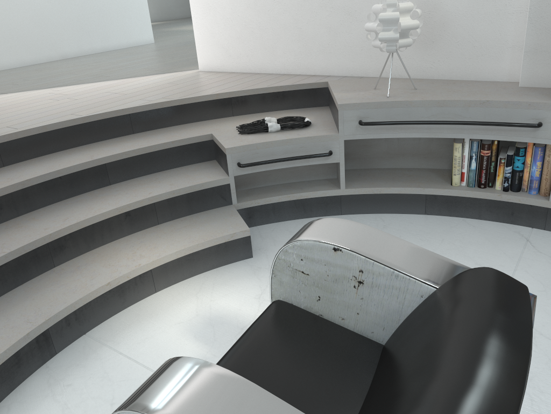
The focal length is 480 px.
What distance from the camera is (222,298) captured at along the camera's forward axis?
2246 mm

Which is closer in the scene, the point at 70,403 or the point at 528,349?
the point at 528,349

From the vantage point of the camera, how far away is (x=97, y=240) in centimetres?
243

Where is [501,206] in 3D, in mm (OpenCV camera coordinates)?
(1261, 78, 2665)

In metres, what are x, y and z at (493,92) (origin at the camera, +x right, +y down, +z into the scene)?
(1.20, -0.55, 2.62)

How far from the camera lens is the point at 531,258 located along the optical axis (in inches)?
92.4

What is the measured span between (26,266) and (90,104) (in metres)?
1.43

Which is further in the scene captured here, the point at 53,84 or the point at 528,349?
the point at 53,84

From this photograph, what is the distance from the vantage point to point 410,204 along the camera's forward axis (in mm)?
2860

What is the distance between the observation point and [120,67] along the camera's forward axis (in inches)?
193

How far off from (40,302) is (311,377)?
1.37 metres

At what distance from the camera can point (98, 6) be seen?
640 centimetres

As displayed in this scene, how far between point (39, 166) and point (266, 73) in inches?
75.0

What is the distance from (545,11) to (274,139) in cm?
158

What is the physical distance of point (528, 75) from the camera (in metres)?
2.67

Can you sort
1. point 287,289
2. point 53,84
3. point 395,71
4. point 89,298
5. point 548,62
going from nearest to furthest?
1. point 287,289
2. point 89,298
3. point 548,62
4. point 395,71
5. point 53,84

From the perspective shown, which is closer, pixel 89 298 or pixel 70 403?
pixel 70 403

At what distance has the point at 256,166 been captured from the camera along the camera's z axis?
9.06 feet

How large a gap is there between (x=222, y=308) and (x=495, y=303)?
4.72 ft

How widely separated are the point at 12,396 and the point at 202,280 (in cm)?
93

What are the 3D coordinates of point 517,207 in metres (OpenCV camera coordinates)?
(1.33, 0.08, 2.62)

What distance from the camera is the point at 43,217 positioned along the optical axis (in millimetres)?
2422

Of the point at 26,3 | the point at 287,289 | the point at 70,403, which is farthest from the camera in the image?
the point at 26,3
